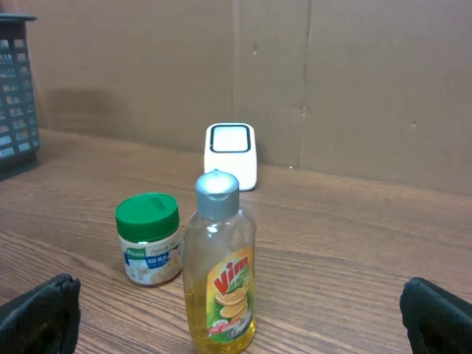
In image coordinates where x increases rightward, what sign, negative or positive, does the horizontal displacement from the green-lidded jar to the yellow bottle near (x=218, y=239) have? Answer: Positive.
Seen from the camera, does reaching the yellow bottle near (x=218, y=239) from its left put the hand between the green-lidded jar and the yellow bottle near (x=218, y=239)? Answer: Yes.
